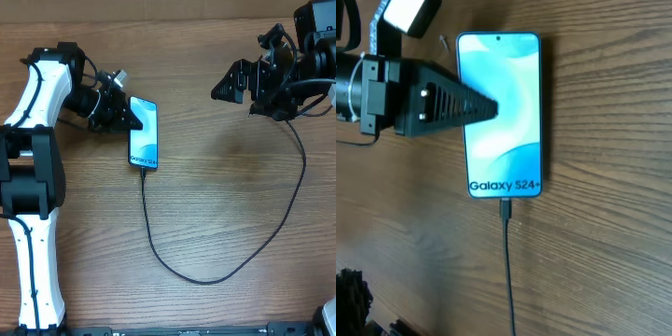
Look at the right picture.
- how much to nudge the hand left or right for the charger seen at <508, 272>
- left: 3.5 centimeters
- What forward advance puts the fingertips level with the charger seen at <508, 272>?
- about 25.3 centimeters
